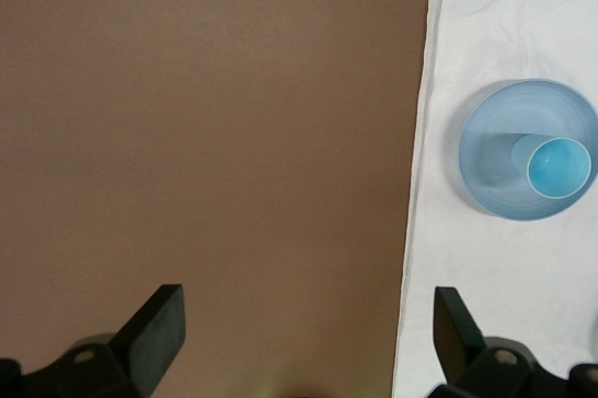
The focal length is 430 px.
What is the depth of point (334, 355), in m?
0.68
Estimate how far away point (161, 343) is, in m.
0.13
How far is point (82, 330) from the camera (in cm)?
69.2
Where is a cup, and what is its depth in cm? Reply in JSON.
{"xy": [554, 163], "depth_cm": 56.9}
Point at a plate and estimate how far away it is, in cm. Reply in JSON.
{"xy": [544, 107], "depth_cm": 58.4}
